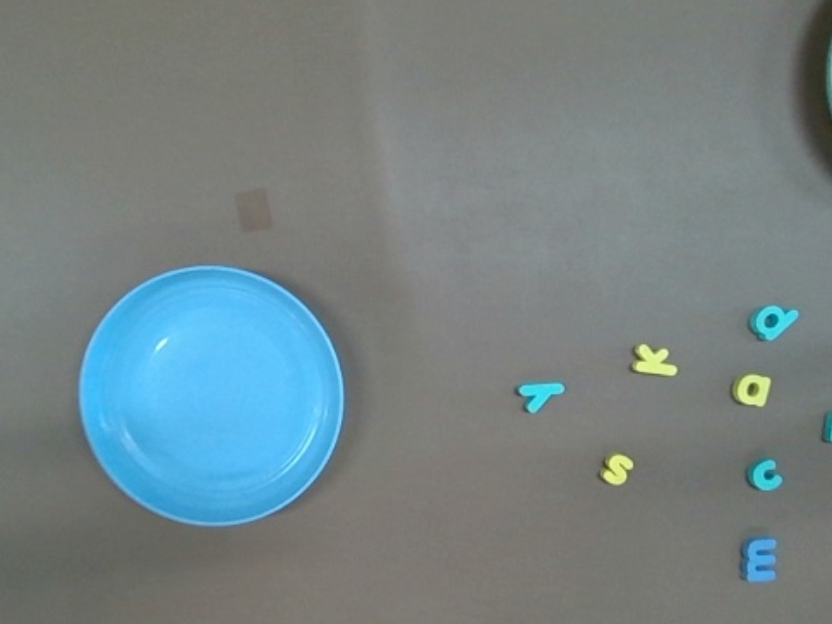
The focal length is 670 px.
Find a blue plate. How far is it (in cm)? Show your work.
Pixel: (213, 396)
Endpoints: (118, 303), (304, 488)
Span in the image = √((304 − 118)² + (488 − 303)²) = 262 px
Actual span ≈ 19.7 cm
Distance = focal length × actual span / span in the image = 670 × 19.7 / 262 = 50.4 cm
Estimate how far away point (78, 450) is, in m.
0.53
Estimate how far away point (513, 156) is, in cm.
50.2
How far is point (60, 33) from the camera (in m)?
0.49
